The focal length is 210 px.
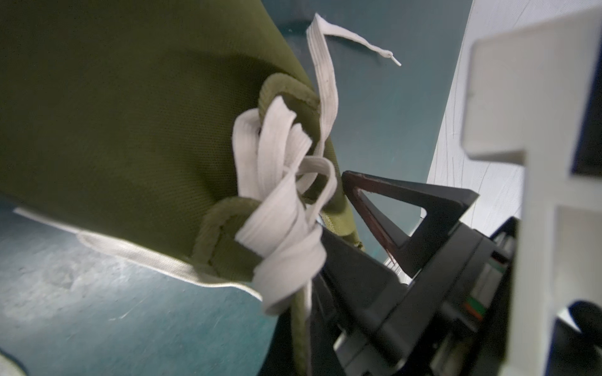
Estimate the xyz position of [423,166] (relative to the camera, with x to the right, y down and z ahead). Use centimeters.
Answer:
(23.9, -3.9, 41.9)

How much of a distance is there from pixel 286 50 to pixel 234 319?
18.6 cm

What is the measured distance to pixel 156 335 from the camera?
0.421ft

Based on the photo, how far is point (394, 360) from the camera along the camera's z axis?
0.08 meters

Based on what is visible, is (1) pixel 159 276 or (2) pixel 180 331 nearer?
(1) pixel 159 276

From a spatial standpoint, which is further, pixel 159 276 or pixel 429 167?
pixel 429 167

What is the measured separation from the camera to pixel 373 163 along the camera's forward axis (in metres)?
0.26

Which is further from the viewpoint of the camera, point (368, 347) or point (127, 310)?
point (127, 310)

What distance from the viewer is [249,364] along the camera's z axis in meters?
0.21

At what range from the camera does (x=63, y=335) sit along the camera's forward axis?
3.76 inches

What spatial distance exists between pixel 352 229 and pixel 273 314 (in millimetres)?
104

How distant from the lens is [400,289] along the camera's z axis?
9.5 centimetres

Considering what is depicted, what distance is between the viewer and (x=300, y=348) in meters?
0.06

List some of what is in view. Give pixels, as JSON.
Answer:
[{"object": "shoe", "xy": [112, 113]}]

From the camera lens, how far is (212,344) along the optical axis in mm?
163

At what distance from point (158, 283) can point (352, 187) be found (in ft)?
0.43

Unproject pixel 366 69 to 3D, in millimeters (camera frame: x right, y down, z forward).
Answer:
(59, -101, 192)
